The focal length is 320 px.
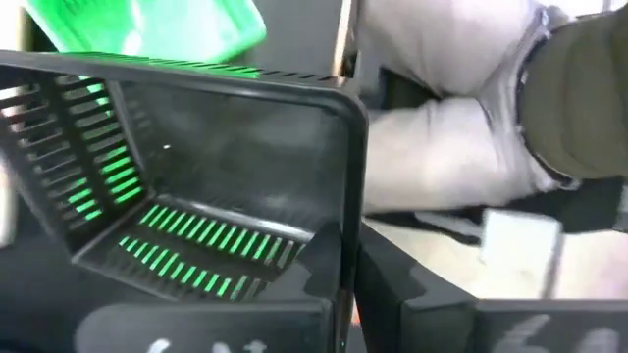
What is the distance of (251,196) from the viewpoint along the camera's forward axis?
0.577ft

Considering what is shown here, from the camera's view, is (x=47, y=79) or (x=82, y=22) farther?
(x=82, y=22)

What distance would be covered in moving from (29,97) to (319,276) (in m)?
0.150

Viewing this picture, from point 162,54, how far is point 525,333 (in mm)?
348

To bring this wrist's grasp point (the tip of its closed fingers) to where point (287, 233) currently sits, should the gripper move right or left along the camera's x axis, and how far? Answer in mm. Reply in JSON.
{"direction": "left", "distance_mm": 26}

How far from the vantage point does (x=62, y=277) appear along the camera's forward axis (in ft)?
0.995

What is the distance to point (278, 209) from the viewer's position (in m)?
0.175

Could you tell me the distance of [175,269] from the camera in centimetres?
15.9

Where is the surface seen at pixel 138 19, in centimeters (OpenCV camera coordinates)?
(-16.7, -15.1, 29.5)

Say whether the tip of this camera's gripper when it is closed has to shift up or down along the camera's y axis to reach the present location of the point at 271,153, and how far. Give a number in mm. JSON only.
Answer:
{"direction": "up", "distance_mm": 32}

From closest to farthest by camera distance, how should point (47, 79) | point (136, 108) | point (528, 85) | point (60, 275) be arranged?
point (47, 79) < point (136, 108) < point (60, 275) < point (528, 85)

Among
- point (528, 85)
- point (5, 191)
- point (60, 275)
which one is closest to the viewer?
point (5, 191)

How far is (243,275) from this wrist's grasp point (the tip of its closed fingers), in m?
0.072

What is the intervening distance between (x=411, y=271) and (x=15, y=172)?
169 millimetres

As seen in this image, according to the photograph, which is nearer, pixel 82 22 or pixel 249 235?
pixel 249 235

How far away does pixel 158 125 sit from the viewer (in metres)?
0.168

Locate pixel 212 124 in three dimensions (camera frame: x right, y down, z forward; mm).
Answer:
(-53, -28, 160)

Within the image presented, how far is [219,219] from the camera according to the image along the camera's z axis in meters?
0.183

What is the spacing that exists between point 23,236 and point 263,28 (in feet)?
0.955

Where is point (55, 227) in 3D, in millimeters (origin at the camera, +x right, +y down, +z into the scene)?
(-127, 24, 153)

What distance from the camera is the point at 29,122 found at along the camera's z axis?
136 millimetres

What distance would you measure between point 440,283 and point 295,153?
0.340 ft

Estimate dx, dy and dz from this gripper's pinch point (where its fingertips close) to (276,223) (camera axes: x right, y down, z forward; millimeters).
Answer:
(-33, 5, 69)

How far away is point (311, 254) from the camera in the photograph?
79 mm

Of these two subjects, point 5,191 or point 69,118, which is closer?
point 69,118

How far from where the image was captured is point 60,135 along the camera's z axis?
0.147m
